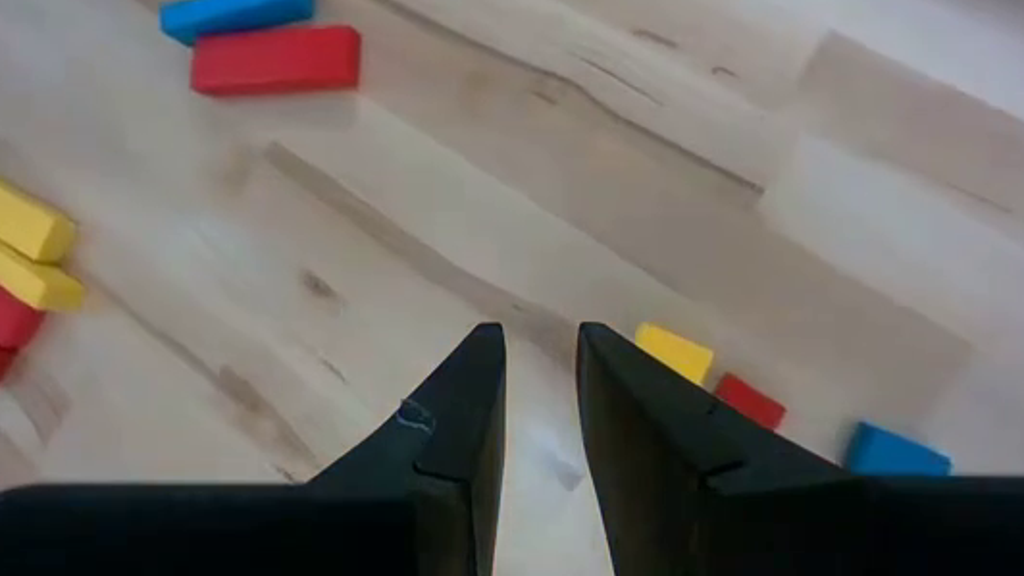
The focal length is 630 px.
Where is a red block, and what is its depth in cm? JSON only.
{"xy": [297, 58], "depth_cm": 31.3}
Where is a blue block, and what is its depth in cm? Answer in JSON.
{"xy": [262, 2], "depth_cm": 31.3}
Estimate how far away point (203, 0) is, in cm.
32.0
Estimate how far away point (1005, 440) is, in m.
0.235
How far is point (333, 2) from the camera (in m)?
0.330
